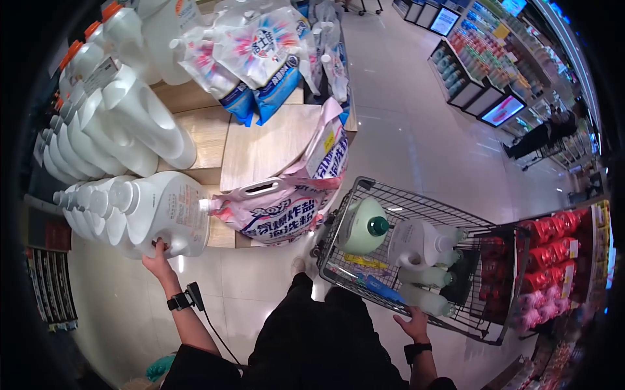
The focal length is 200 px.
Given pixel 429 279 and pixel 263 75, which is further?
pixel 429 279

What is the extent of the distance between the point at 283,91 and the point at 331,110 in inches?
5.46

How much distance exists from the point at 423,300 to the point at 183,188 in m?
0.918

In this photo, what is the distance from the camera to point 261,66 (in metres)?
0.368

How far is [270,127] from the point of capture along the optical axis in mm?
478

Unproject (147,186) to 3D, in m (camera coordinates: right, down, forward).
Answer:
(-0.357, -0.034, 0.292)

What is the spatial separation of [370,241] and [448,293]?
533 millimetres

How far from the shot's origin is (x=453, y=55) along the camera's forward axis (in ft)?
5.279

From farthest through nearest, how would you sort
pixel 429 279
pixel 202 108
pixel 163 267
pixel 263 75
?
1. pixel 429 279
2. pixel 202 108
3. pixel 263 75
4. pixel 163 267

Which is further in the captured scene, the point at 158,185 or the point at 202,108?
the point at 202,108

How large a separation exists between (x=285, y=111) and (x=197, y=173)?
1.051ft

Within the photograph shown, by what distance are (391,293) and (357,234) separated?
1.172 feet

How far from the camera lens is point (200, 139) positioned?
1.468 ft

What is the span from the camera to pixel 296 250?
1.335 meters

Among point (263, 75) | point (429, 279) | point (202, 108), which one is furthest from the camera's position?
point (429, 279)

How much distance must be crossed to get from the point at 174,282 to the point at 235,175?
0.963 ft

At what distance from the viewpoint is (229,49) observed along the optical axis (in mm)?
288

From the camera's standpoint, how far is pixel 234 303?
1236mm

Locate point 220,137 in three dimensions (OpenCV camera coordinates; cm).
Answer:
(-26.7, -17.2, 45.7)

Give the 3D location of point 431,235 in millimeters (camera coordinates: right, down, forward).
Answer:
(415, 126, 676)

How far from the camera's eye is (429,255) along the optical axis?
653 mm

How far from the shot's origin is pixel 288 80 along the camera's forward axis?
0.449 meters

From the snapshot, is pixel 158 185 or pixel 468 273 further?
pixel 468 273
